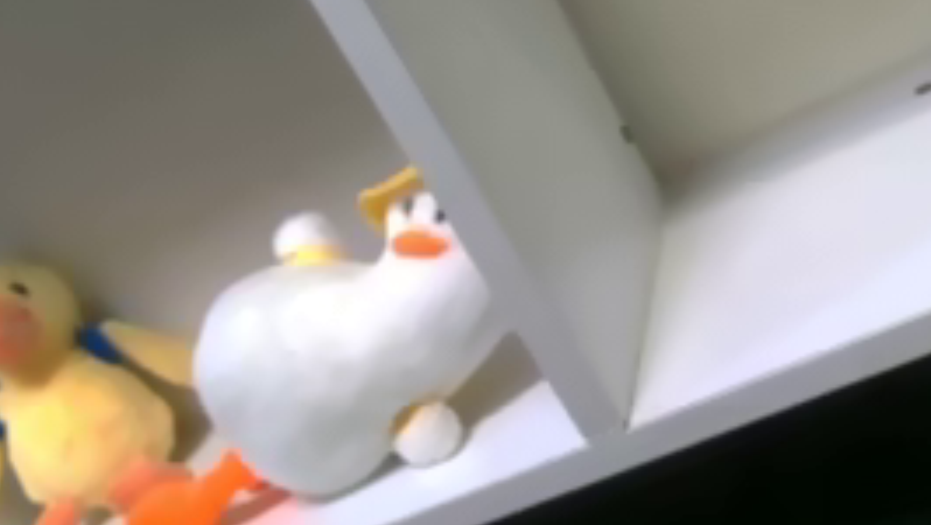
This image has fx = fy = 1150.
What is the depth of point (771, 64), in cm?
47.1
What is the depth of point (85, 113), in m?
0.470
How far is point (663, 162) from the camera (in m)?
0.493
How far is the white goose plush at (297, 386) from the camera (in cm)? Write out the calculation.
Physical size ~ 7.5 cm
Edge pixels: (251, 278), (341, 491)
Size in pixels = sqrt((341 - 251)**2 + (491 - 278)**2) = 231 px
Depth = focal length * physical size / size in pixels = 1150 * 7.5 / 231 = 37.3 cm
